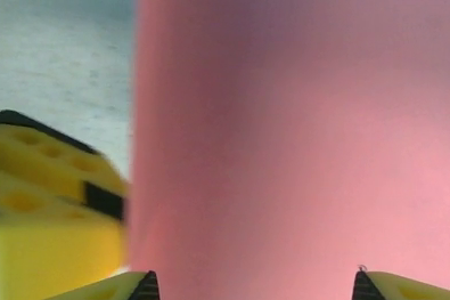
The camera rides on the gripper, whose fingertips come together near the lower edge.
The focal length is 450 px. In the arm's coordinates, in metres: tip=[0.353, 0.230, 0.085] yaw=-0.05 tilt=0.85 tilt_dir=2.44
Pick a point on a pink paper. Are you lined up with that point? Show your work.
Pink paper: pixel (324, 91)
Going straight down, the gripper lands at: (409, 232)
Error right in the image: about -0.033 m
Error up in the image: about 0.049 m
Image right, in the arm's axes = (cos(yaw), sin(yaw)) = (cos(-0.05), sin(-0.05)) = (0.999, -0.050)
Image up, in the arm's axes = (-sin(yaw), cos(yaw)) = (0.050, 0.999)
Move = error right * image right + error up * image up = -0.033 * (0.999, -0.050) + 0.049 * (0.050, 0.999) = (-0.031, 0.051) m
New position = tip + move = (0.353, 0.230) + (-0.031, 0.051) = (0.322, 0.281) m
Length of the move = sqrt((-0.031)^2 + 0.051^2) = 0.060 m
Lined up (within 0.02 m)? 0.060 >= 0.02, so no
